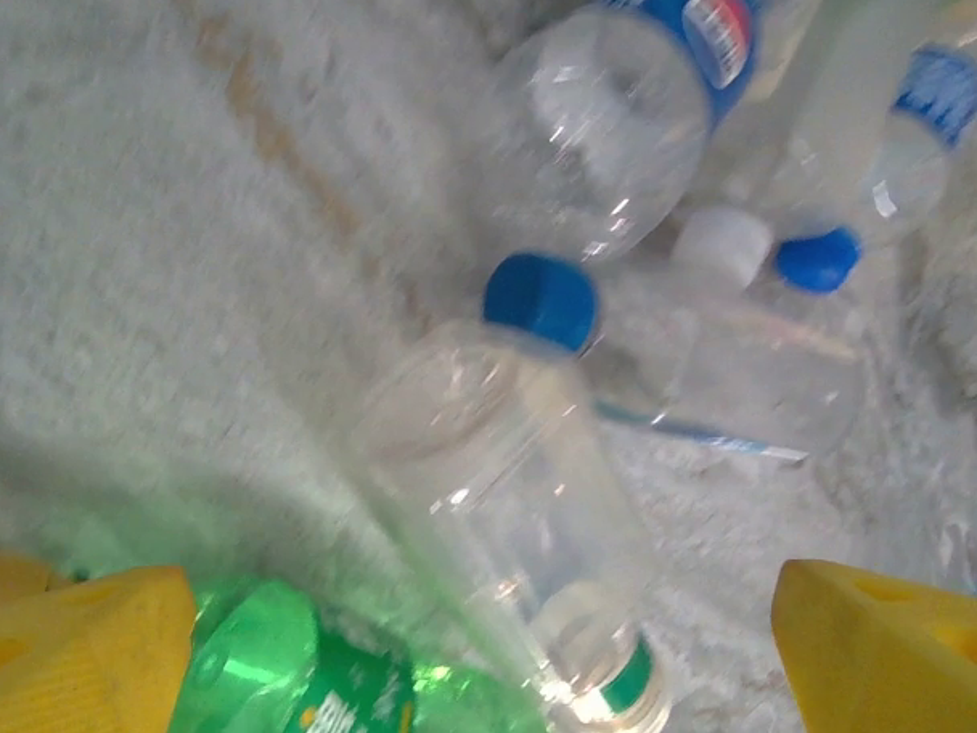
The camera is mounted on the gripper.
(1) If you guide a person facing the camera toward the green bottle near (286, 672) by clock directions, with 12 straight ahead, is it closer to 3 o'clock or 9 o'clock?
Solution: 3 o'clock
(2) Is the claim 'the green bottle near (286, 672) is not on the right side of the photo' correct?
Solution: yes
